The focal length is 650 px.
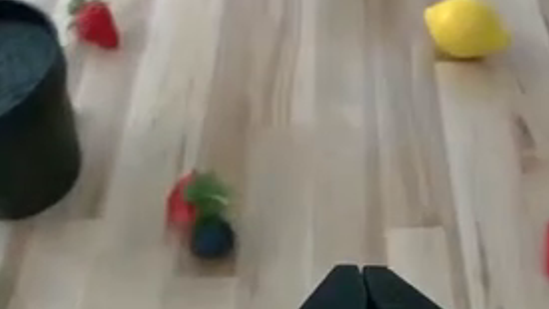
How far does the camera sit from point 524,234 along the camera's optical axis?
36.4cm

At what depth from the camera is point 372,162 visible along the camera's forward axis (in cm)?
41.1

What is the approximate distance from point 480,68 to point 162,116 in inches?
8.90

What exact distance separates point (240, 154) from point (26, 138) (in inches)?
5.15

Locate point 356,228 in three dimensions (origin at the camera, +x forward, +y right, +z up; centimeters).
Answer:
(38.1, 4.9, -4.4)

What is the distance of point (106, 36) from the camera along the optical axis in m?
0.51

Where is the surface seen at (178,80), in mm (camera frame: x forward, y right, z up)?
(482, -69, 54)

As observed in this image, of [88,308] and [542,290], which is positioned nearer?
[542,290]

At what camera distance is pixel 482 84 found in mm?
444

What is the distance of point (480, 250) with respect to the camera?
361mm

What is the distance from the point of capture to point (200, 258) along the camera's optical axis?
14.95 inches

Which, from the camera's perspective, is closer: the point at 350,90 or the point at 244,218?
the point at 244,218

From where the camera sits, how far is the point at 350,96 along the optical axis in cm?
45.1

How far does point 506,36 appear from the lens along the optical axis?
1.527 ft

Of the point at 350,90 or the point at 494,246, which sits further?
the point at 350,90

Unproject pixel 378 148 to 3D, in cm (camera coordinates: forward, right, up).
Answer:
(41.8, 6.8, 0.4)

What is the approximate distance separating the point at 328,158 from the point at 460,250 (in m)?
0.10

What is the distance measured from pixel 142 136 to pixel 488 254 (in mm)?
240

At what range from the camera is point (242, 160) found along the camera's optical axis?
42.5 cm

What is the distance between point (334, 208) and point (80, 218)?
158 millimetres

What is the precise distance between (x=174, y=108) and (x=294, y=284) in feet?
0.55

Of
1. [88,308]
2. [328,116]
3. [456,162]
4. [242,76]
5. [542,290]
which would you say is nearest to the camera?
[542,290]

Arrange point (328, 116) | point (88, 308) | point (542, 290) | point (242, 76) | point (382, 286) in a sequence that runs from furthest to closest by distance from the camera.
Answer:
1. point (242, 76)
2. point (328, 116)
3. point (88, 308)
4. point (542, 290)
5. point (382, 286)
